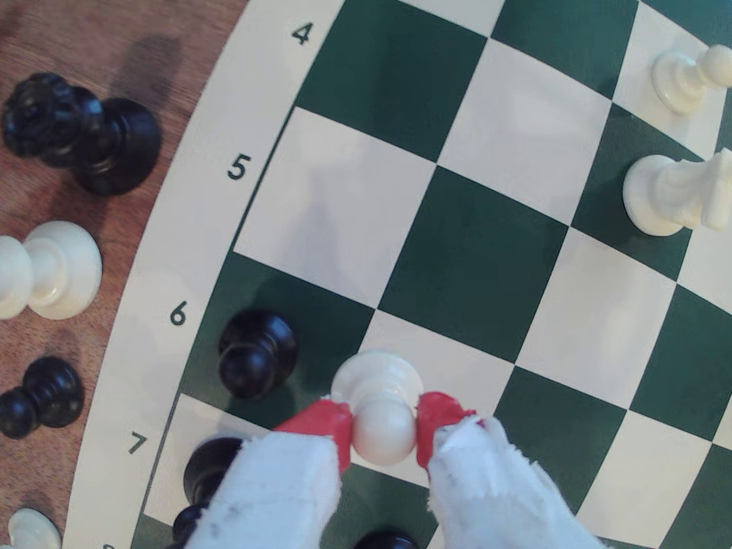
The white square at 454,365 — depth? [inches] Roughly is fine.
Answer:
6 in
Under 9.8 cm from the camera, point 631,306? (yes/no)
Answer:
No
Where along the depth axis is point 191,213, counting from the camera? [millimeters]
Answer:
144 mm
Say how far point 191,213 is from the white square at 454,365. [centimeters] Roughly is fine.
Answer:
7 cm
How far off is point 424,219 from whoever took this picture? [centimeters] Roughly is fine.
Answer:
15 cm
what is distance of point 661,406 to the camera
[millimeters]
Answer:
154 mm
